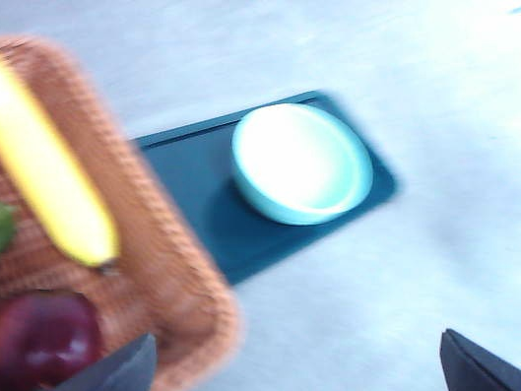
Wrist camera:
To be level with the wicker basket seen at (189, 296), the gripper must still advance 17 centimeters.
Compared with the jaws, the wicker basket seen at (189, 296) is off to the left.
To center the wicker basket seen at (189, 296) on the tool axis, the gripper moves 8 centimeters left and 7 centimeters down.
